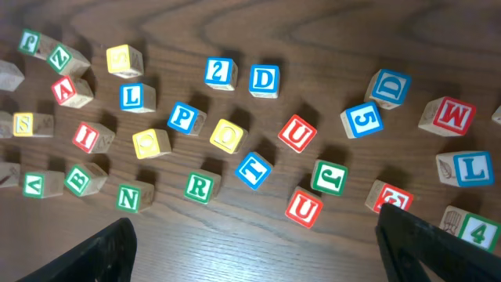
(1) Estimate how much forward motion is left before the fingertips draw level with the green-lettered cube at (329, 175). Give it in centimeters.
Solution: 15.0 cm
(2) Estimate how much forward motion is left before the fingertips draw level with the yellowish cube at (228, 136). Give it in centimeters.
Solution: 18.3 cm
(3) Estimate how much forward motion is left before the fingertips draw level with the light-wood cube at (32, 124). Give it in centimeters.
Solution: 23.1 cm
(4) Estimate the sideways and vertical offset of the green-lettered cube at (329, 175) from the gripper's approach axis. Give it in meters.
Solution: 0.083 m right; 0.069 m down
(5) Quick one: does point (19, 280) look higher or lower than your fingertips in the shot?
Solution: lower
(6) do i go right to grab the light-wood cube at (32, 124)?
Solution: no
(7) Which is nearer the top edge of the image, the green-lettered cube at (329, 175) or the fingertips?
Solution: the green-lettered cube at (329, 175)
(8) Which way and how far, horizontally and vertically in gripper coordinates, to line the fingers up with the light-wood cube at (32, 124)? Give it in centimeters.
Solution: 28.1 cm left; 4.6 cm down
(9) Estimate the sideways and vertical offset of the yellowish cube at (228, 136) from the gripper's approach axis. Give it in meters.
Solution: 0.022 m left; 0.041 m down
